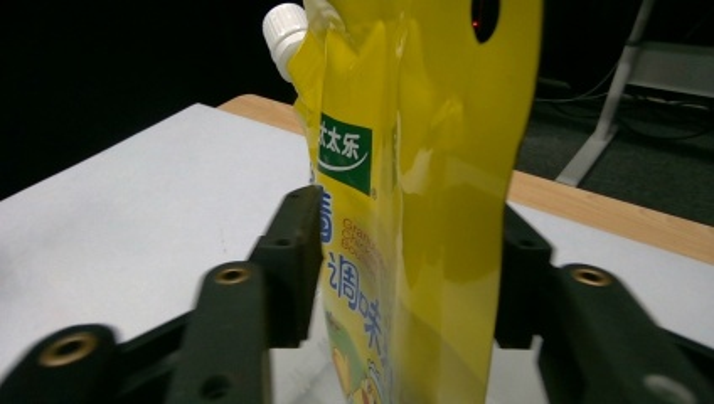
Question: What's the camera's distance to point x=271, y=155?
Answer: Approx. 44.7 cm

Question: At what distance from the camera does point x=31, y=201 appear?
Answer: Approx. 44.9 cm

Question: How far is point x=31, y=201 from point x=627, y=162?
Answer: Approx. 168.4 cm

